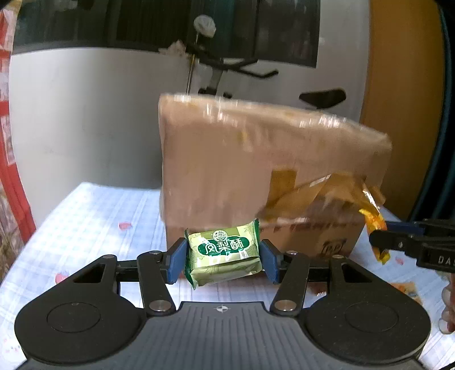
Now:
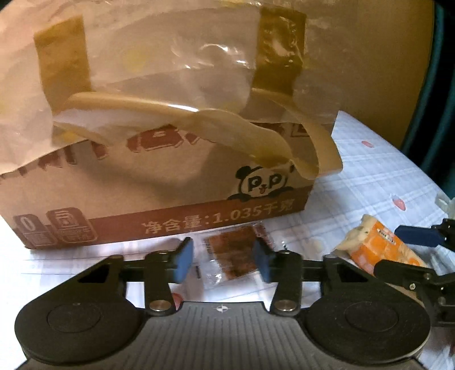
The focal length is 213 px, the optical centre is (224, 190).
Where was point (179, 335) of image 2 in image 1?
on the gripper
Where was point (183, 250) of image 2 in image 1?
on the gripper
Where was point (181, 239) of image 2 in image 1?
hidden
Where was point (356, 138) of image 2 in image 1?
hidden
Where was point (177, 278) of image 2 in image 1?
on the gripper
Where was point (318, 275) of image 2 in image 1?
on the gripper
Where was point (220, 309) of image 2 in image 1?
on the gripper
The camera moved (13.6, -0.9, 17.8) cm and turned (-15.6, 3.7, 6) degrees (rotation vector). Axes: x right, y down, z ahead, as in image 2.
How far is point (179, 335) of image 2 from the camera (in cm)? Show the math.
In image 1: it moves with the camera, so can't triangulate
Depth ≈ 4.8 cm
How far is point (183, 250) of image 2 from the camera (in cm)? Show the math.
In image 1: it moves with the camera, so can't triangulate
Depth ≈ 10.7 cm
